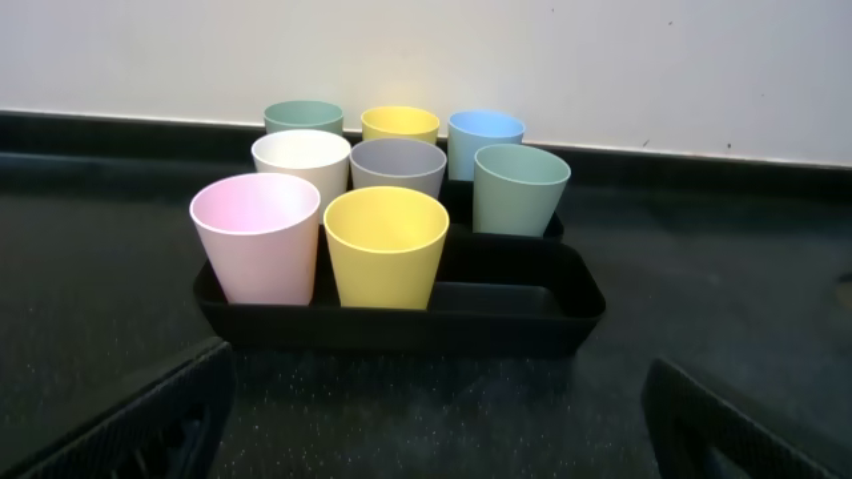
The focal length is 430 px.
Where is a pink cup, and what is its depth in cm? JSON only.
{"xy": [256, 210], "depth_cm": 29.7}
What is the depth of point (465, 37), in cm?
44.7
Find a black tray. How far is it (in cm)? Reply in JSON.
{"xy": [515, 304], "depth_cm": 34.7}
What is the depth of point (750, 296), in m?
0.40
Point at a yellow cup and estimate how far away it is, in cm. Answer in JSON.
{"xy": [386, 220], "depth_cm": 31.0}
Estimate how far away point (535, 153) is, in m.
0.39
